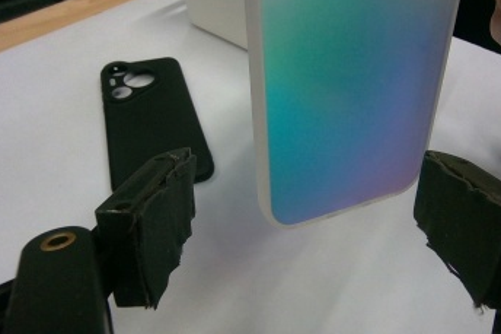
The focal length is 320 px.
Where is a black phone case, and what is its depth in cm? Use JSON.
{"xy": [153, 126], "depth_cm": 27.2}
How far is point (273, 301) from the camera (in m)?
0.200
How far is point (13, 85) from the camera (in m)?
0.302
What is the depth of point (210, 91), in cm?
32.1
